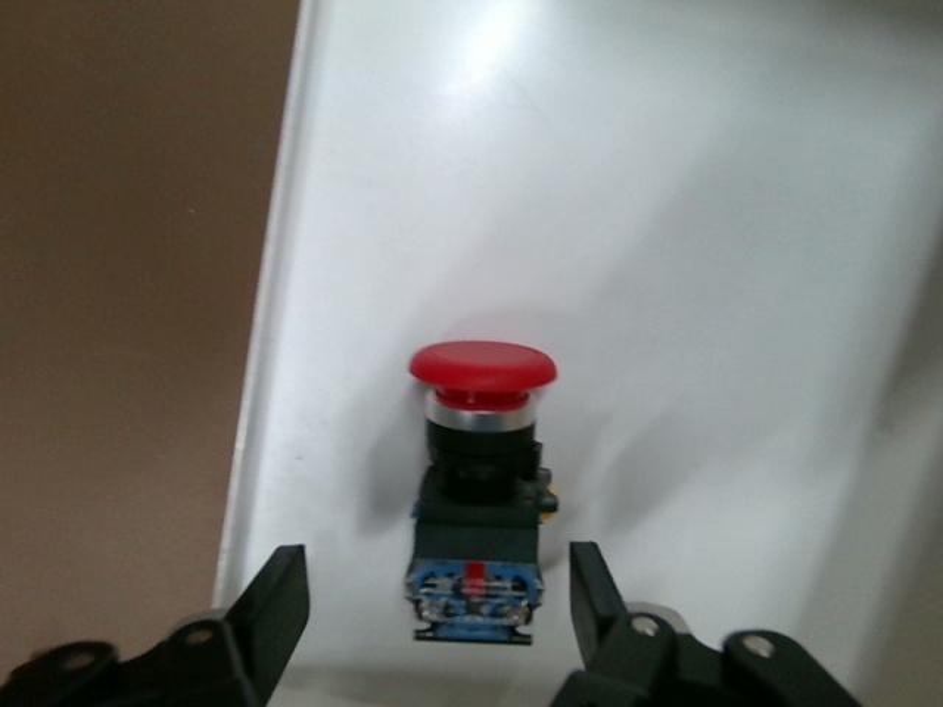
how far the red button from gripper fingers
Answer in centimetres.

Close to 3.4 cm.

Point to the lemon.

The camera can't see the lemon from here.

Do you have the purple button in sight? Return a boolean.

False

